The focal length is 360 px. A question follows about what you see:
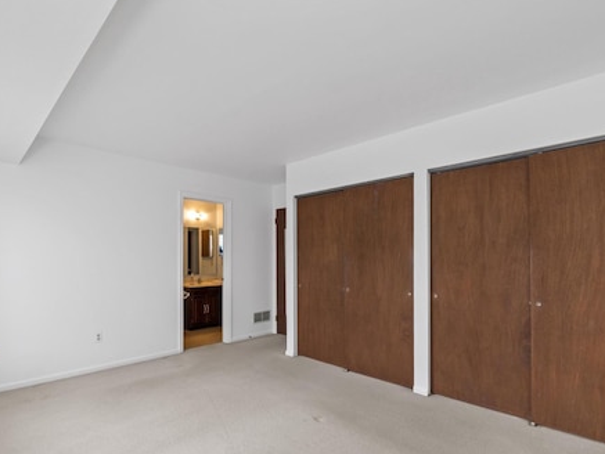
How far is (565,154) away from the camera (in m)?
2.89

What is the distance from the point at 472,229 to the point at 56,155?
4.17 m

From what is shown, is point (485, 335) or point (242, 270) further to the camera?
point (242, 270)

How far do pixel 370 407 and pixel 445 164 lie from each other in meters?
2.24

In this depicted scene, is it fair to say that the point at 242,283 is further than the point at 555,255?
Yes

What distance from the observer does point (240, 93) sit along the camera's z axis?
9.07 feet

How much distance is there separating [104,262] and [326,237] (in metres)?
2.61

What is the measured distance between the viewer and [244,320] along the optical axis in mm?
5436

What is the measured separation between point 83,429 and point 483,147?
3884mm

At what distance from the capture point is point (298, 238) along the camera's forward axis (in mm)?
4747

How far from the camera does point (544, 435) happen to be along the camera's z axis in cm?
271

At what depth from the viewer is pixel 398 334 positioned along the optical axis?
371 cm

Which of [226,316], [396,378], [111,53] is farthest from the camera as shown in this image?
[226,316]

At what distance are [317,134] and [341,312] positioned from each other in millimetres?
1989

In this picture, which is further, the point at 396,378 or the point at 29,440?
the point at 396,378

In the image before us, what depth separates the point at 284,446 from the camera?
2.38 metres

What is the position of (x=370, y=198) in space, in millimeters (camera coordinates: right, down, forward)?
(698, -287, 4027)

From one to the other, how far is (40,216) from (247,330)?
10.4 ft

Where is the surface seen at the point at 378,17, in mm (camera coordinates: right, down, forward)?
(371, -1060, 1990)

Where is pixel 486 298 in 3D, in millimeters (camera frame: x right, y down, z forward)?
(1521, 614, 3191)

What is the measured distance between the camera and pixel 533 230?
9.78ft

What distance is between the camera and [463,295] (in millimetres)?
3317

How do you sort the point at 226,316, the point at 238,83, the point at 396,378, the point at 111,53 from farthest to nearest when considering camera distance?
the point at 226,316, the point at 396,378, the point at 238,83, the point at 111,53
